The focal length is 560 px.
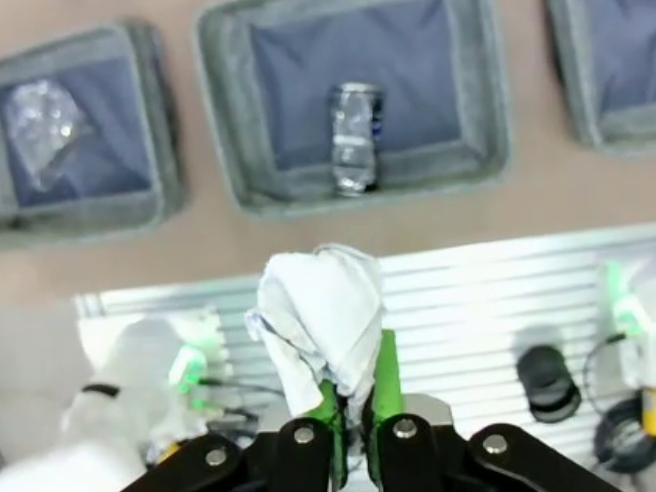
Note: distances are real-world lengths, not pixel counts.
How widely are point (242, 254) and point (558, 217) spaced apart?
373 millimetres

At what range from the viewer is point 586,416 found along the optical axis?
879 millimetres

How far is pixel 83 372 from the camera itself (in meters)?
1.919

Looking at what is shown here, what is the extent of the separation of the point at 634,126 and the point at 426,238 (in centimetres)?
27.2

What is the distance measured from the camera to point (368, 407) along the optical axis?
0.128 metres

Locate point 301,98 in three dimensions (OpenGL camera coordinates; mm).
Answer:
(-29, 157, -597)

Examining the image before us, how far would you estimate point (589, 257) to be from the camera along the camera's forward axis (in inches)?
30.37

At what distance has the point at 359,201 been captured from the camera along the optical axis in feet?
1.831

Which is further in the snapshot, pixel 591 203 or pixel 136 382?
pixel 136 382

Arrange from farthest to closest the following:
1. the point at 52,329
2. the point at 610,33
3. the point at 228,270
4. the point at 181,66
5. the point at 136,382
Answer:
the point at 52,329 → the point at 136,382 → the point at 228,270 → the point at 181,66 → the point at 610,33

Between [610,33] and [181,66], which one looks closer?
[610,33]

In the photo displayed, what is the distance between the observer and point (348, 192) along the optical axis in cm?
58.2

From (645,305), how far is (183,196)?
637 mm

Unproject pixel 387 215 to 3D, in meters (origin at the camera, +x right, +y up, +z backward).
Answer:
(0.066, 0.034, -0.640)

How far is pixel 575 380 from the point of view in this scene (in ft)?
2.541

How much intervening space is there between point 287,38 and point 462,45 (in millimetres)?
183

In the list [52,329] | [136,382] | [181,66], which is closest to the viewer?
[181,66]

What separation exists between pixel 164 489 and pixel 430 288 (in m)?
0.743

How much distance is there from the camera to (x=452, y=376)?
34.00 inches

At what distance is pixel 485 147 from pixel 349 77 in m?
0.161

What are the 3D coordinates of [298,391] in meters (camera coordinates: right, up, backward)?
(-0.007, -0.033, -0.126)

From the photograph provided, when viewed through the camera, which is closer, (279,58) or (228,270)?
(279,58)

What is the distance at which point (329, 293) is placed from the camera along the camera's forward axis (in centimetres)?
13.7
